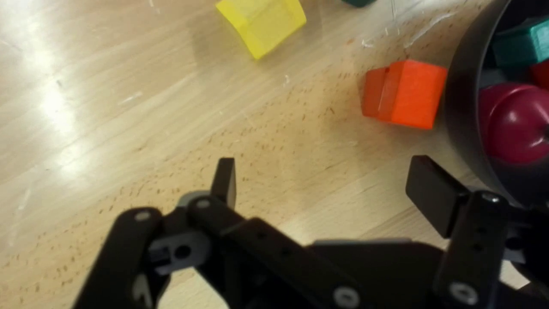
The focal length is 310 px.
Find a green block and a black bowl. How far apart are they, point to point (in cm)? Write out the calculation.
Green block: pixel (521, 43), depth ≈ 21.3 cm
Black bowl: pixel (519, 181), depth ≈ 23.3 cm
Difference across the image ≈ 9.6 cm
Depth difference = 23.3 - 21.3 = 2.0 cm
Distance = √(difference across the image² + depth difference²) = √(9.6² + 2.0²) = 9.8 cm
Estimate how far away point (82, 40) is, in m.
0.205
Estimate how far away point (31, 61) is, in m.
0.203
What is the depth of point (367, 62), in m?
0.228
